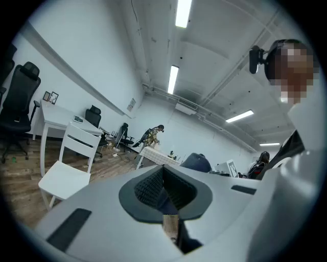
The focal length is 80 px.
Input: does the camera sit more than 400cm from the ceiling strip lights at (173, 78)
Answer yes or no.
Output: No.
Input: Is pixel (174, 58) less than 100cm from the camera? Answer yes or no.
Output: No.
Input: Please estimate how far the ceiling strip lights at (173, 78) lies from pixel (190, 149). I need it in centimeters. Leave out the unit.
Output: 295
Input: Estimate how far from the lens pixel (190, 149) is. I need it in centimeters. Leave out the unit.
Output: 340
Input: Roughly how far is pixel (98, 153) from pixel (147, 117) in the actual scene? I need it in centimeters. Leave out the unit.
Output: 261
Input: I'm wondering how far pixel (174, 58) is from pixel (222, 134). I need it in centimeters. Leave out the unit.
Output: 405
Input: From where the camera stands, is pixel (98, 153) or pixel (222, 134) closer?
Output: pixel (98, 153)
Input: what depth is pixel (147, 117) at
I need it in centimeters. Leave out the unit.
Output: 369
